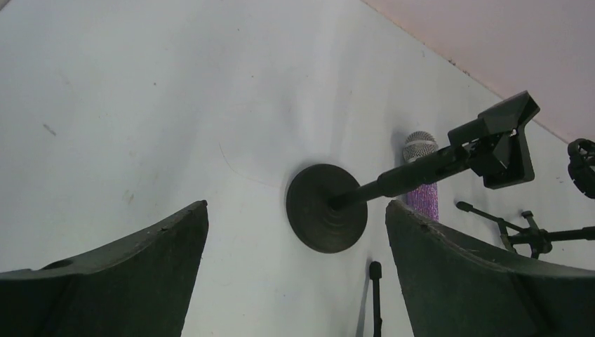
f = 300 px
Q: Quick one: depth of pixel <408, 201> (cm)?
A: Looks like 42.9 cm.
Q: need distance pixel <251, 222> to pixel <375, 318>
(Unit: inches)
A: Roughly 7.1 in in a straight line.
